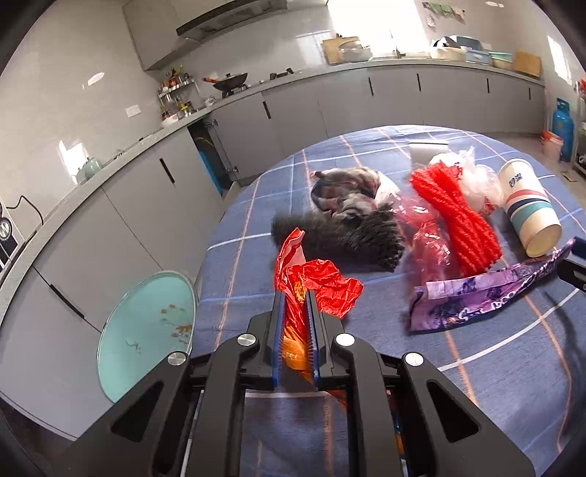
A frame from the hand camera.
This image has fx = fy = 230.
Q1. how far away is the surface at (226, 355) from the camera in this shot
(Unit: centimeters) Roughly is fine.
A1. 7 centimeters

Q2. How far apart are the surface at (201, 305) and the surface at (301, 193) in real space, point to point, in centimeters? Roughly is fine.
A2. 21 centimeters

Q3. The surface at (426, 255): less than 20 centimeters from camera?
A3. yes

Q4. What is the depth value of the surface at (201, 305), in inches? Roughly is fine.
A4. 8 inches

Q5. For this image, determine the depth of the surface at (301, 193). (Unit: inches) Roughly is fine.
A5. 13 inches

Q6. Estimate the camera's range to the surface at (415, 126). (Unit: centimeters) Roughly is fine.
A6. 42 centimeters

